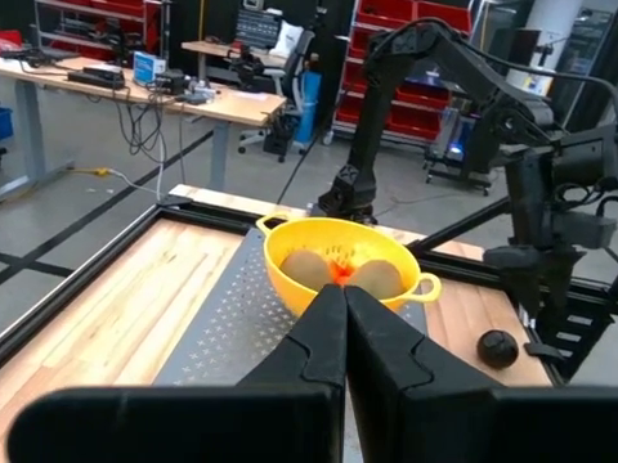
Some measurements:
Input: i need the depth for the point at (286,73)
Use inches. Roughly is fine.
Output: 141 in
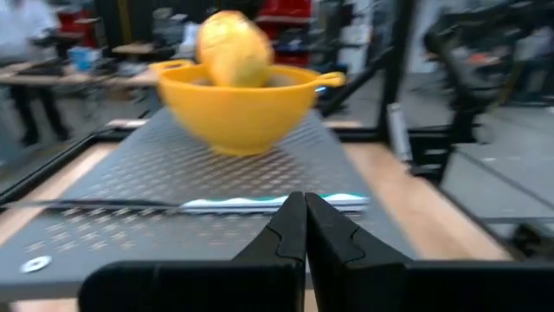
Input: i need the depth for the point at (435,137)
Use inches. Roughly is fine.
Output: 30 in
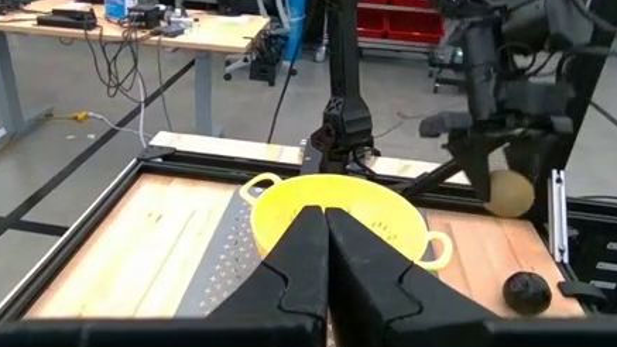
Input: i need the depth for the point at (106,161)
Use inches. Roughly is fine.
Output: 100 in
